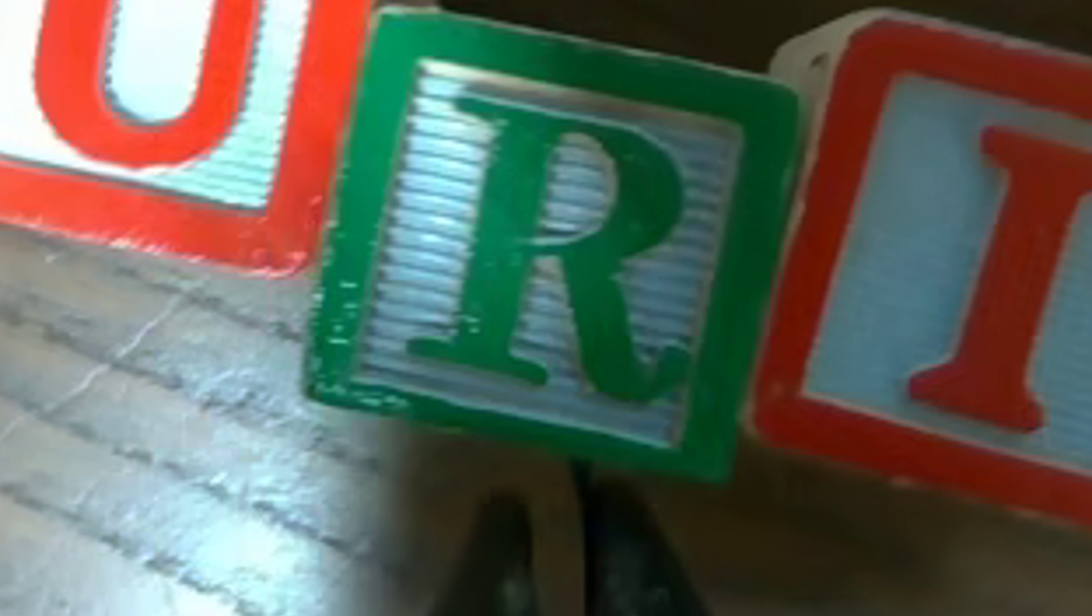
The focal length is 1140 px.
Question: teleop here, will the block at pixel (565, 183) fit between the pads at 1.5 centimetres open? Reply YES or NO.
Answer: NO

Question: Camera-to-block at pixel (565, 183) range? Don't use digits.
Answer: eight centimetres

